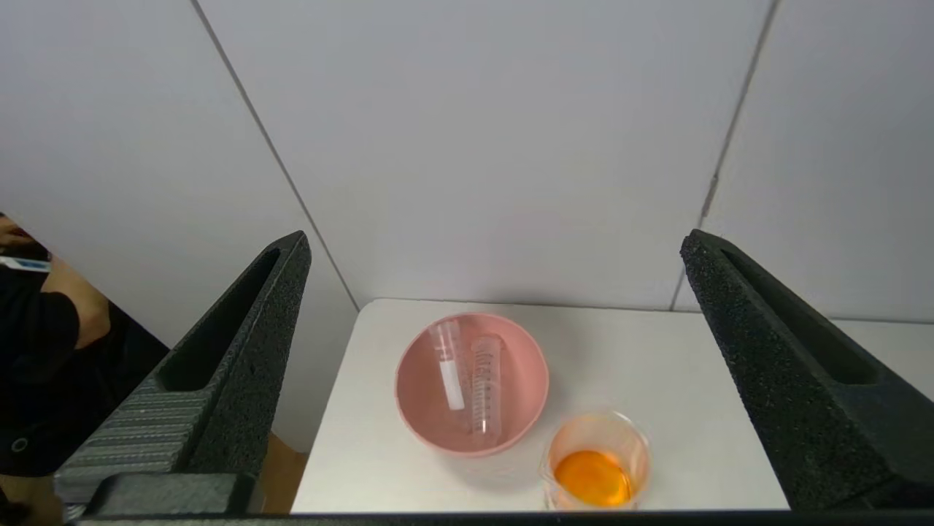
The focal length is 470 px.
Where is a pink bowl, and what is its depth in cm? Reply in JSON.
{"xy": [419, 399], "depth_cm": 49.1}
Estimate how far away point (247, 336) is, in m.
0.085
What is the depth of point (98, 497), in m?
0.058
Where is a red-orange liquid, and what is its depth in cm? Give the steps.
Pixel: (592, 477)
Endpoints: (577, 497), (614, 460)
Span in the image = √((614 - 577)² + (497 - 460)²) = 52 px
True span ≈ 5.2 cm
Depth = focal length × true span / span in the image = 470 × 5.2 / 52 = 47.0 cm
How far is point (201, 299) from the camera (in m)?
0.681
